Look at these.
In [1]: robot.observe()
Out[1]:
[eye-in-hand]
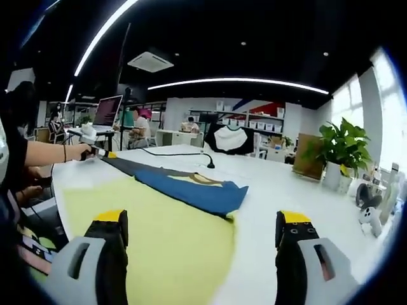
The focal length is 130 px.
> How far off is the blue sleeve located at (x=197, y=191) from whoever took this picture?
35.7 centimetres
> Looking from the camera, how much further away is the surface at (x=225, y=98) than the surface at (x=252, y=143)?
431.3 centimetres
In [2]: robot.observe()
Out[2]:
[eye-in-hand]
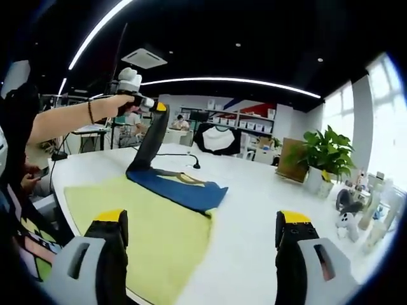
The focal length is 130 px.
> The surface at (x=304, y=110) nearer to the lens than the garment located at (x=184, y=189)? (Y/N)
N
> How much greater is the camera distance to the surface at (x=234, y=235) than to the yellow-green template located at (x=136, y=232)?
4.0 centimetres
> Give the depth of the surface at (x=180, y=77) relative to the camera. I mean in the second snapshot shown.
410.4 centimetres
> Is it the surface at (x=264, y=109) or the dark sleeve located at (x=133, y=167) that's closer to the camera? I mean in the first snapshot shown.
the dark sleeve located at (x=133, y=167)
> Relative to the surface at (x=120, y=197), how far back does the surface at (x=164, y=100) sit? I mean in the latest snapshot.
618.1 centimetres
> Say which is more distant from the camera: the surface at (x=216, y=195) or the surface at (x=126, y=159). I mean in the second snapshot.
the surface at (x=126, y=159)
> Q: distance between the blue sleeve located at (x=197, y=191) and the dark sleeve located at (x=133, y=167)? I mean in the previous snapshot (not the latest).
29.3 centimetres
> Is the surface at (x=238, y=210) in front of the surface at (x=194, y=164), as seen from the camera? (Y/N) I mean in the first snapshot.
Y
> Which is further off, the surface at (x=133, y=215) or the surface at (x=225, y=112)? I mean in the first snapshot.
the surface at (x=225, y=112)
